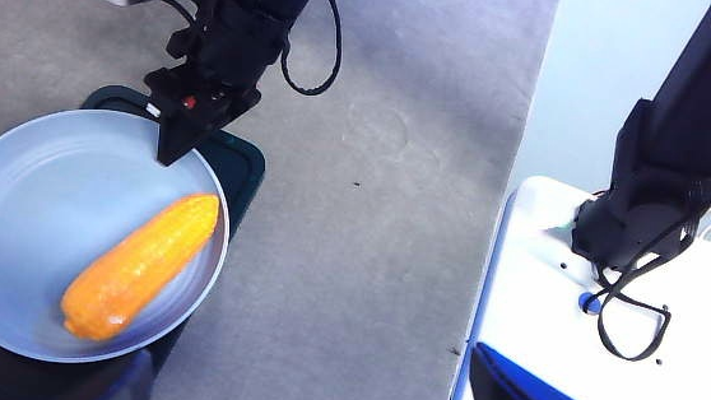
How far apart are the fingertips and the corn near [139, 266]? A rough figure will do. 12 in.
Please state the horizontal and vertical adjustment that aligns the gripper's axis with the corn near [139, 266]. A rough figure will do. Left 5 in, down 4 in.
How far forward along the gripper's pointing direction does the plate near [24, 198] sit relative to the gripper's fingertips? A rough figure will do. 13 in.
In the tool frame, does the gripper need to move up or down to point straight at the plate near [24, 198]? Down.
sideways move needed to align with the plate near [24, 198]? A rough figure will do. Left 9 in.
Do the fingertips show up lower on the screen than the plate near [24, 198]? Yes.
